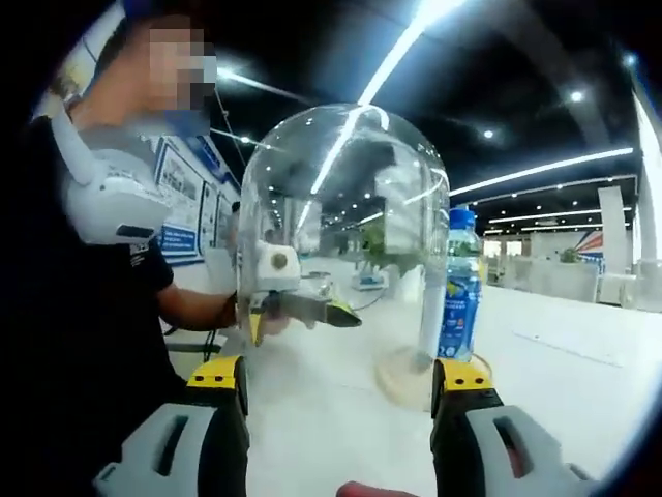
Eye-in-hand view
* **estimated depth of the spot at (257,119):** 257 cm
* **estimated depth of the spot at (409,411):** 17 cm
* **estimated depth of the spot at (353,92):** 202 cm
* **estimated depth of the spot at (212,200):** 287 cm
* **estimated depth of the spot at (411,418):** 16 cm
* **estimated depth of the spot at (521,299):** 63 cm
